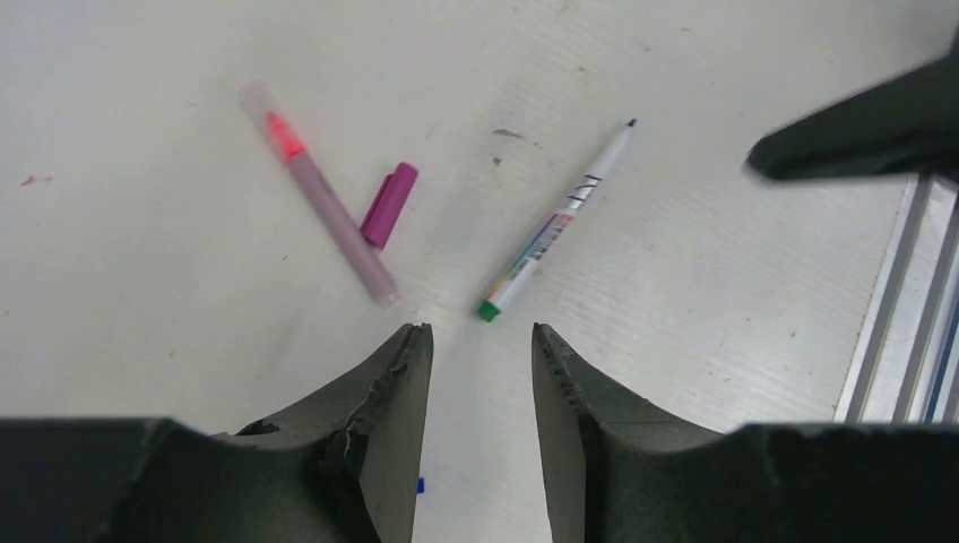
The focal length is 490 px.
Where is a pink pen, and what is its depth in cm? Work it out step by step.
Pixel: (258, 102)
Opposite edges: (246, 85), (391, 303)
Apparent size = √((391 − 246)² + (303 − 85)²) = 262 px
True size ≈ 12.5 cm
Distance from the camera = focal length × true size / apparent size = 490 × 12.5 / 262 = 23.4 cm
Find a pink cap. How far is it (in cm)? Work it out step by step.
Pixel: (397, 183)
Opposite edges: (370, 242), (407, 163)
Apparent size = √((407 − 370)² + (242 − 163)²) = 87 px
True size ≈ 4.2 cm
Distance from the camera = focal length × true size / apparent size = 490 × 4.2 / 87 = 23.7 cm
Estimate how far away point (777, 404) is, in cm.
26.5
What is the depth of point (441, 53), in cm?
25.2
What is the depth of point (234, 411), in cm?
21.5
